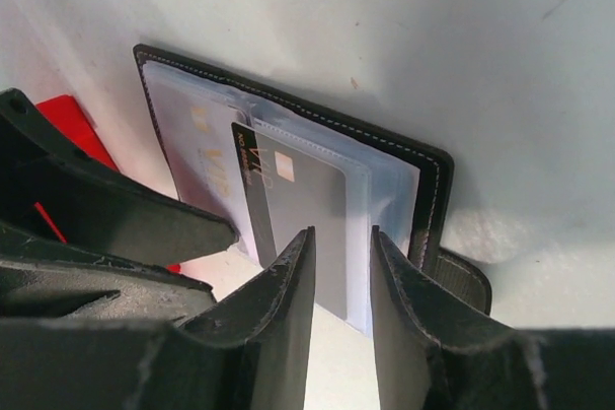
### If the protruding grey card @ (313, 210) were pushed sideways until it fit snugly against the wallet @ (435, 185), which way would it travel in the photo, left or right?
Right.

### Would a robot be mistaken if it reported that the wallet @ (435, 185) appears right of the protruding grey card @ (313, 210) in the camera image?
No.

